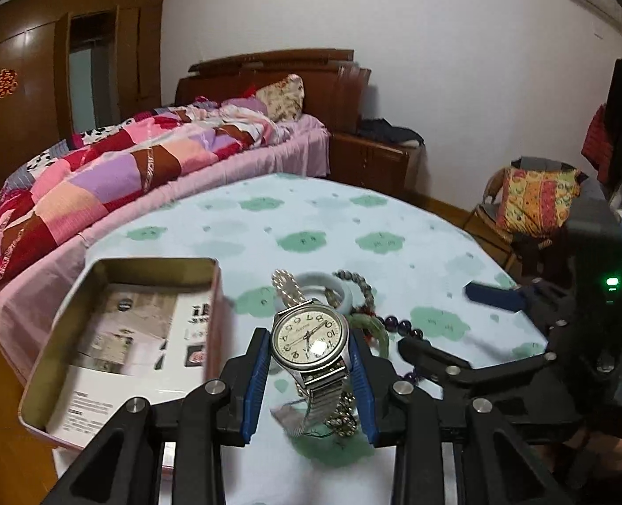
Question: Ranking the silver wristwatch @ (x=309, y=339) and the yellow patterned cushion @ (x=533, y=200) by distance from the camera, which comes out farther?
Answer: the yellow patterned cushion

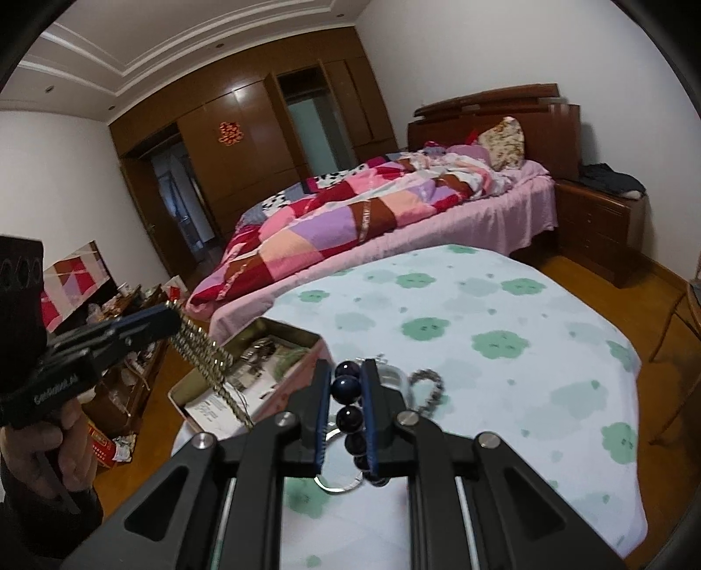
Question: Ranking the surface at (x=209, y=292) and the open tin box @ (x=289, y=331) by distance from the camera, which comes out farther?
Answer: the surface at (x=209, y=292)

